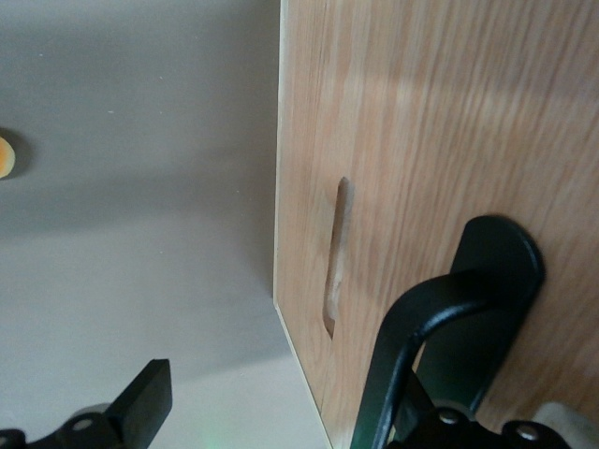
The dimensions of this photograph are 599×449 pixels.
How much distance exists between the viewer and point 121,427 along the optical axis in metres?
0.108

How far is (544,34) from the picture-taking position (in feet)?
0.305

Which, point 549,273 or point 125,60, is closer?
point 549,273

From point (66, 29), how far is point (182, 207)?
15.8cm

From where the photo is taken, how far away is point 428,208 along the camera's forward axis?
0.145m

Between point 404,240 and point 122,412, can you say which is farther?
point 404,240

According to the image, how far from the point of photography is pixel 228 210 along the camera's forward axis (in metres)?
0.362

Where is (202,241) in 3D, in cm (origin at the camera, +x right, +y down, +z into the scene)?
(-10.2, 1.2, 37.0)

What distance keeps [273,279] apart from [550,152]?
354mm

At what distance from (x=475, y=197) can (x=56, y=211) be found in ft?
1.085

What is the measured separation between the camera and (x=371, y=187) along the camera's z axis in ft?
0.609

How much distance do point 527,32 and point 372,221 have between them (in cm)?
10.7

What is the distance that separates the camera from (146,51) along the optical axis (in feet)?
0.896

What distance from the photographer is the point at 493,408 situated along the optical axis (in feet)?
0.408

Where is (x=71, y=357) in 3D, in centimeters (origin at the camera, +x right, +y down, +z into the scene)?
(-25.2, 13.9, 39.3)

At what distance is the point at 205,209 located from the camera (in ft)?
1.159

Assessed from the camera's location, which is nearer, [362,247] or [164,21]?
[362,247]

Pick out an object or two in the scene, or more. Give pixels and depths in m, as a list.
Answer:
- top drawer [422,149]: 0.144 m
